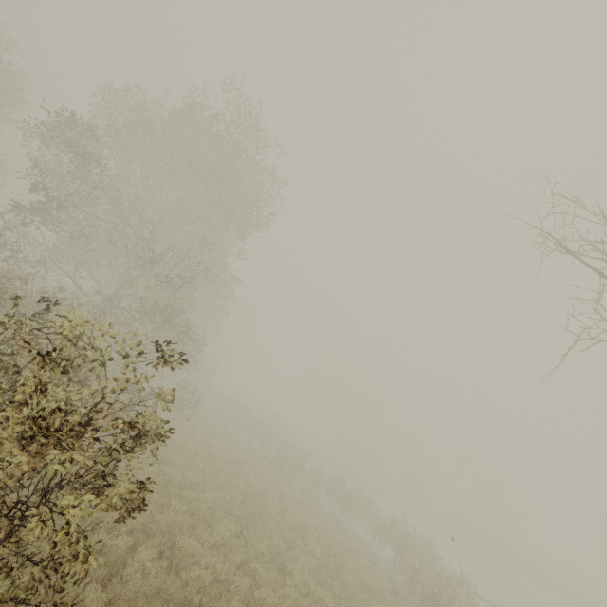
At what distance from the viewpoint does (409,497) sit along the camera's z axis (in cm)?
3384

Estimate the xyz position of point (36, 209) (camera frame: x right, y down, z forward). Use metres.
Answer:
(-11.72, -4.14, 13.33)

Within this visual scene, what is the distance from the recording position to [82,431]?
118 inches

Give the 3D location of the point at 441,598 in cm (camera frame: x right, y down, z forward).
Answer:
(465, 995, 1023)

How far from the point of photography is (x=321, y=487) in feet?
64.3

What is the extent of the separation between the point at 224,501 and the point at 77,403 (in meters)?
8.72

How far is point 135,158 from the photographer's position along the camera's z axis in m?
17.6

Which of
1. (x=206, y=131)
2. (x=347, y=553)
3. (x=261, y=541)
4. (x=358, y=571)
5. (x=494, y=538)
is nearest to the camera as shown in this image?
(x=261, y=541)

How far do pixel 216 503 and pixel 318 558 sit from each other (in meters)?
4.15

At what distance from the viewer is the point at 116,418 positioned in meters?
3.13

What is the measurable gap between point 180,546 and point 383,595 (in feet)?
22.4

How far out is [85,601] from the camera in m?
4.84

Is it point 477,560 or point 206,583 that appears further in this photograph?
point 477,560

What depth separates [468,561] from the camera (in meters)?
25.9

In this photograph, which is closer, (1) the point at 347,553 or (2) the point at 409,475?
(1) the point at 347,553

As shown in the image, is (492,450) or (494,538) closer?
(494,538)

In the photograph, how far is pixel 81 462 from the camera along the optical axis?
2869mm

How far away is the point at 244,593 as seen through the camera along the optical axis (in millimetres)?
6793

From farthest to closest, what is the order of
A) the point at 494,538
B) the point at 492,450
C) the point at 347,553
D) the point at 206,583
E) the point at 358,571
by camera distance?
1. the point at 492,450
2. the point at 494,538
3. the point at 347,553
4. the point at 358,571
5. the point at 206,583

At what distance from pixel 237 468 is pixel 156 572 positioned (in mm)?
8393
